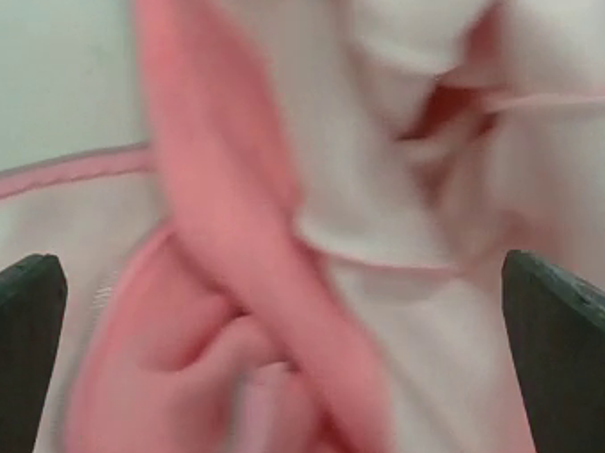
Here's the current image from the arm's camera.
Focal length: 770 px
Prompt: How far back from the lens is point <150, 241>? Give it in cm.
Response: That's 36.4 centimeters.

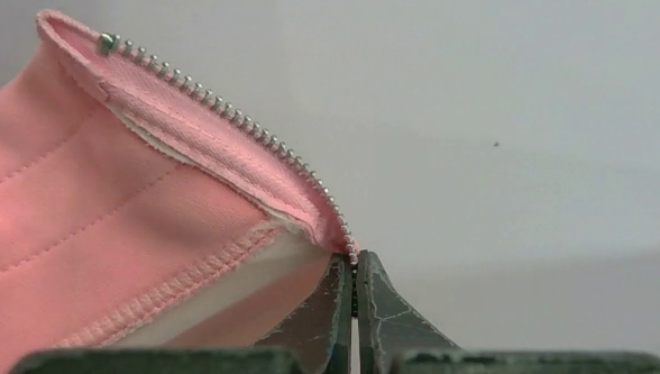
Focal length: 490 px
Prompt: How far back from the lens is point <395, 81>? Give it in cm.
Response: That's 58.0 centimeters.

